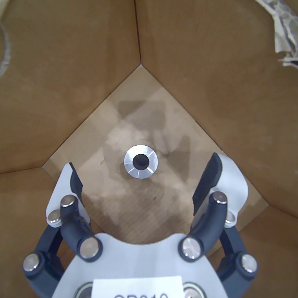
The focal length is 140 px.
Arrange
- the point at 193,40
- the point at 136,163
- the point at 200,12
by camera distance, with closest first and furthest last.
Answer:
1. the point at 200,12
2. the point at 193,40
3. the point at 136,163

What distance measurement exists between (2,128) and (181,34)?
0.545ft

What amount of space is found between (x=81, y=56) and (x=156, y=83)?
0.109 m

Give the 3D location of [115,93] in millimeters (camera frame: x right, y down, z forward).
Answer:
(-51, -80, 201)

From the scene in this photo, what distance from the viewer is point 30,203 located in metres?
0.152

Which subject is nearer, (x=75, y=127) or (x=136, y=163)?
(x=136, y=163)

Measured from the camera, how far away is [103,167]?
0.678 feet

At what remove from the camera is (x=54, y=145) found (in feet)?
0.634

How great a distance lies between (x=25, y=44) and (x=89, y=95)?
8.9 cm

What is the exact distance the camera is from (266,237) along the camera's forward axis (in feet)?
0.502

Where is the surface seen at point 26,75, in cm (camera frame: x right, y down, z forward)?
(-9.0, -5.4, 9.3)

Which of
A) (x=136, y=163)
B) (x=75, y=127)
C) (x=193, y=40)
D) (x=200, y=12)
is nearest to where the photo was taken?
(x=200, y=12)

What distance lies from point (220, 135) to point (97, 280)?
0.578 feet

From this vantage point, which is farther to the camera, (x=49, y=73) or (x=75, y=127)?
(x=75, y=127)

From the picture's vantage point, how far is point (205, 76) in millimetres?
112

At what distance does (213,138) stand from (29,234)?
243mm

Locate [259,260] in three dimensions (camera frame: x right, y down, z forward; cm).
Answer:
(12.0, 12.2, 14.0)

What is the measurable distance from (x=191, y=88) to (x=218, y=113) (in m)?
0.040

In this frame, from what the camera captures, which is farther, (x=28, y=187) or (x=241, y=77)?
(x=28, y=187)

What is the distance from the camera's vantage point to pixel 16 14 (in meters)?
0.061

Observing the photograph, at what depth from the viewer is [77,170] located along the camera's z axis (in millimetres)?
207

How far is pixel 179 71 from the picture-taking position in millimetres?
137

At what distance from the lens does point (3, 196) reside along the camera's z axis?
5.22 inches
